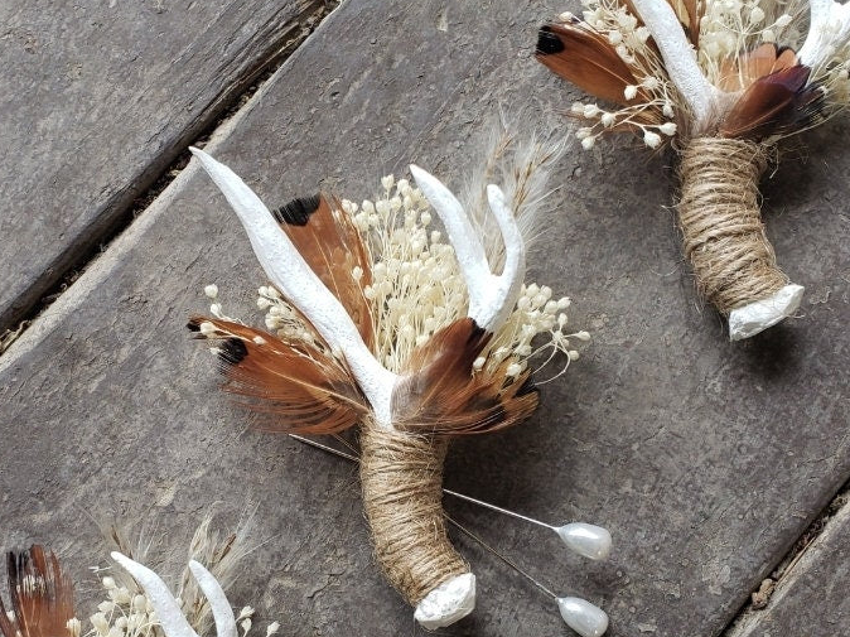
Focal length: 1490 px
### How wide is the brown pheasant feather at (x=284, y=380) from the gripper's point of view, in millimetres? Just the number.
16

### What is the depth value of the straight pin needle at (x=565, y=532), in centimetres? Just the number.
25.9

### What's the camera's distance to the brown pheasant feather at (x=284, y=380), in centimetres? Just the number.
26.2

